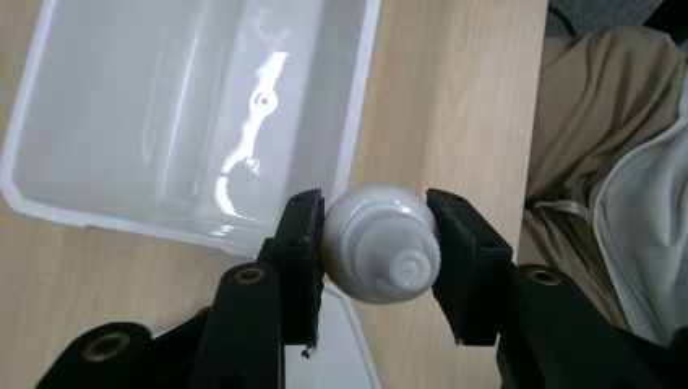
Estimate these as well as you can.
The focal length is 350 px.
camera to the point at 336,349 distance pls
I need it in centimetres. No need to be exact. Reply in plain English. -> Close to 26 centimetres.
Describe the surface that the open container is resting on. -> A light wood-grain tabletop
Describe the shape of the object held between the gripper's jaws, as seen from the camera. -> It looks round, with a narrower tip sticking out toward the camera.
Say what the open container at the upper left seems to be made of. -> It seems to be made of translucent white plastic.
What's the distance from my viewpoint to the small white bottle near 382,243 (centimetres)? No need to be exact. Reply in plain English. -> It's 8 centimetres away.
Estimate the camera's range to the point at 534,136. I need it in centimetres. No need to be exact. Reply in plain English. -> 39 centimetres.
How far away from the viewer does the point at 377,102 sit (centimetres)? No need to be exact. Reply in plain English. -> Its depth is about 31 centimetres.
